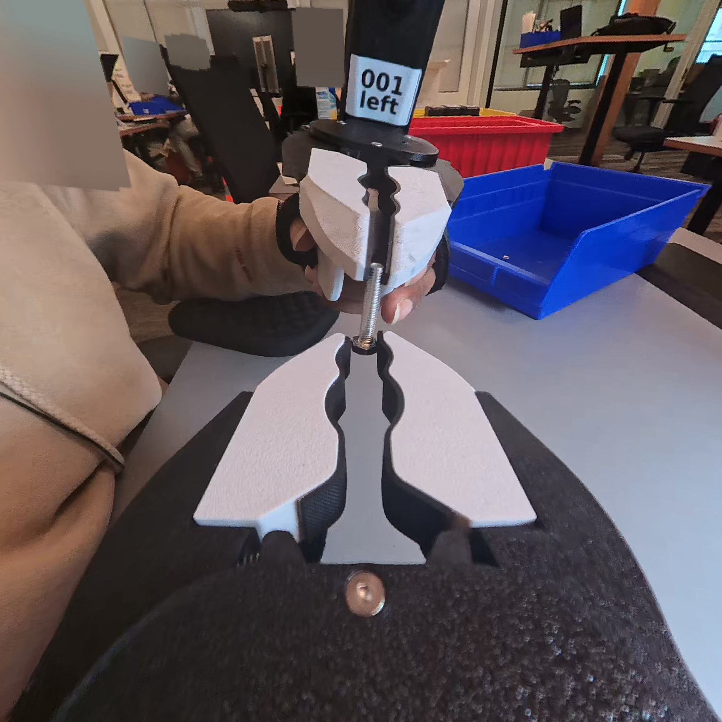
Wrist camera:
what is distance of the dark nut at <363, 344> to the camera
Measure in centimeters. 12.6 centimeters
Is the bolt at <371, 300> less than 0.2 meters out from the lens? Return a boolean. true
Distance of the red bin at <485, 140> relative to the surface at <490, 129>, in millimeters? 25 millimeters
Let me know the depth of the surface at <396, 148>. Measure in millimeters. 171 millimeters
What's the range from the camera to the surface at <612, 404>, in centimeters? 27.3 centimeters
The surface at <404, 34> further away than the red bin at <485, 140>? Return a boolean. false
